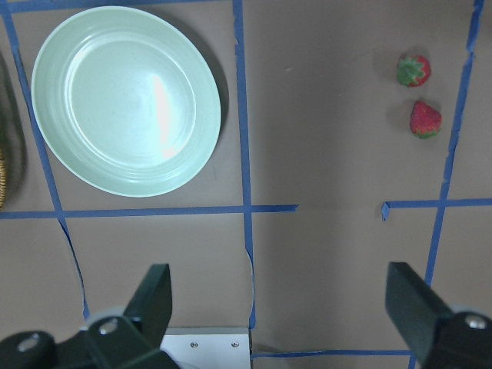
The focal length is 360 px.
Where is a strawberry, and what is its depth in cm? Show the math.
Location: (413, 68)
Edges: (413, 56), (413, 86)
Size in pixels = 86 - 56 = 30 px
Physical size ≈ 2.9 cm
Distance = focal length * physical size / size in pixels = 360 * 2.9 / 30 = 34.8 cm
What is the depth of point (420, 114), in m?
0.38
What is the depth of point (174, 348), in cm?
52.6
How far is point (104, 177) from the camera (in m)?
0.41
